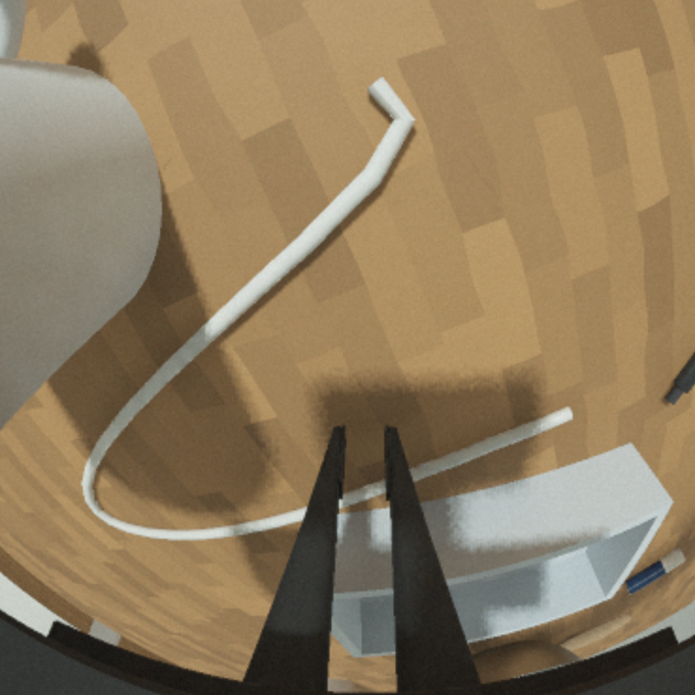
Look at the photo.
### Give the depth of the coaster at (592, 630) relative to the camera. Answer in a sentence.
In camera coordinates, the coaster at (592, 630) has a depth of 291 millimetres.

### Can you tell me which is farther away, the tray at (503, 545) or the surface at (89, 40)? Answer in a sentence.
Of the tray at (503, 545) and the surface at (89, 40), the more remote from the camera is the tray at (503, 545).

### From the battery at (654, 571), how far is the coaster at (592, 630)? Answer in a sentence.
The battery at (654, 571) and the coaster at (592, 630) sit about 146 millimetres from each other.

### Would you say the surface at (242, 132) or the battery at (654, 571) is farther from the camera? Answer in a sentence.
Of the surface at (242, 132) and the battery at (654, 571), the camera is farther from the battery at (654, 571).

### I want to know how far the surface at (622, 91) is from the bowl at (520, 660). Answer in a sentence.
The vector from the surface at (622, 91) to the bowl at (520, 660) has a length of 375 millimetres.

